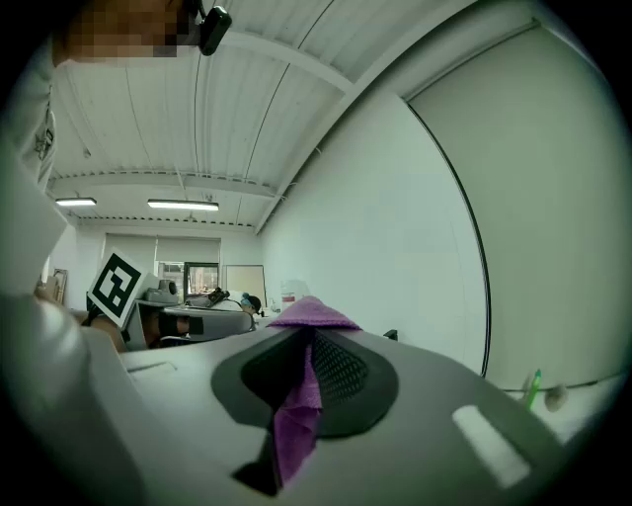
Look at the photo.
Given 2 ft, is the point at [274, 116] nearer the camera than that?
no
From where this photo was taken, how far away is the point at [269, 150]? Give it in feet. Round it.
6
Tell me how much more distant the point at [185, 221] is than the point at [361, 242]. Give it in feet. Round it.
7
Work out whether the point at [413, 282] or the point at [271, 284] is the more distant one.
point at [271, 284]
Could you estimate how far the point at [296, 169] is from the camera? Give it in feet. Round it.
6
